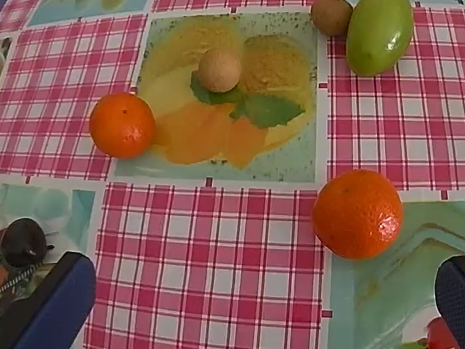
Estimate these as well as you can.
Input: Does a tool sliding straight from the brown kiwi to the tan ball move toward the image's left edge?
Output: Yes
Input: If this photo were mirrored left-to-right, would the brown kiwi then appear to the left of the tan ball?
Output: Yes
